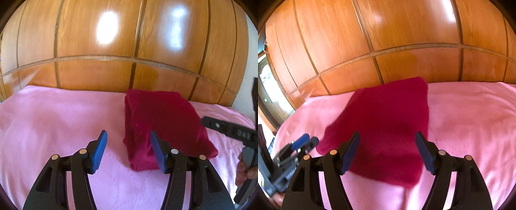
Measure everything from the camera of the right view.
Estimate depth: the spot at (361, 85). I need it in millimeters. Digits only.
511
Could you estimate how far the pink cover at (467, 121) is from the camera in millimeters? Digits only.
181
Camera distance of the spot at (310, 123) in millimeters? Digits only.
366
Tell me the distance between the camera and the spot at (316, 134). I need it in millimeters. Digits only.
297
Which one is farther, camera-wise: the spot at (361, 29) or the spot at (436, 71)?
spot at (436, 71)
